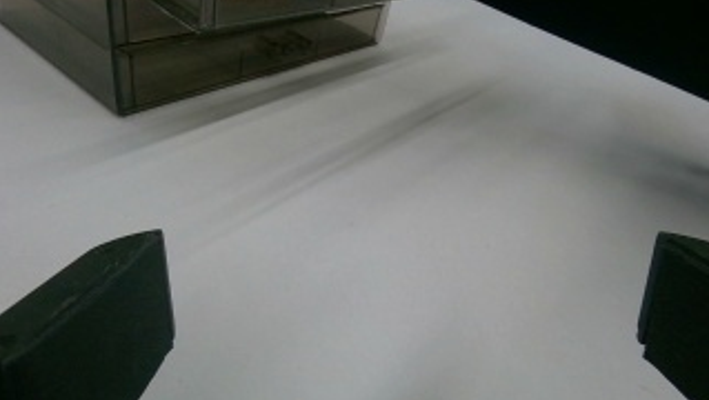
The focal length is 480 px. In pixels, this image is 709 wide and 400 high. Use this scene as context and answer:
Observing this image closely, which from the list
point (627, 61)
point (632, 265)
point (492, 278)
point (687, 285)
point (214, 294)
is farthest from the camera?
point (627, 61)

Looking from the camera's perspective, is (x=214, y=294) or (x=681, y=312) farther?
(x=214, y=294)

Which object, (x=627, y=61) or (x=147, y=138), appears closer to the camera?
(x=147, y=138)

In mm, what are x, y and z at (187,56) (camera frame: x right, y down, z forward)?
(-91, -78, 267)

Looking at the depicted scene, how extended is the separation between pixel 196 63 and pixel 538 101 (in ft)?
0.89

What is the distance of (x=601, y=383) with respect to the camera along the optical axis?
0.634 ft

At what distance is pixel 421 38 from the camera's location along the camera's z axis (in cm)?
44.0

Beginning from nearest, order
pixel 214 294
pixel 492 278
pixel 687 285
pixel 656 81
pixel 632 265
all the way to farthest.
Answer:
1. pixel 687 285
2. pixel 214 294
3. pixel 492 278
4. pixel 632 265
5. pixel 656 81

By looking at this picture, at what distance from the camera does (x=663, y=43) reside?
1.797ft

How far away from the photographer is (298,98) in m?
0.31

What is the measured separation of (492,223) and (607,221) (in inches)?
3.27

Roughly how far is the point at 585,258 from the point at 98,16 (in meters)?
0.27

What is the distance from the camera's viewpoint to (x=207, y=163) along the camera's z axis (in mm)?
242

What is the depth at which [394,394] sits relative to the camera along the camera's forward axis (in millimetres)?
169

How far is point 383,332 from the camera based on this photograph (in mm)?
188

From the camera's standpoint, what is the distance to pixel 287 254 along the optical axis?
8.18 inches

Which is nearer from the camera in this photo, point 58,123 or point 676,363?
point 676,363

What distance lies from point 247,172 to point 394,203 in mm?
76

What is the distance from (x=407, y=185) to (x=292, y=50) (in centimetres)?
13.5

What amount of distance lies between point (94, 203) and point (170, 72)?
0.301ft

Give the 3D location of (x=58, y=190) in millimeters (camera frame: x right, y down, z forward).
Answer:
(-125, -4, 206)

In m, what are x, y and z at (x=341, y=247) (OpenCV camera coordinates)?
(-0.006, 0.022, 0.218)

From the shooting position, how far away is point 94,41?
9.34 inches
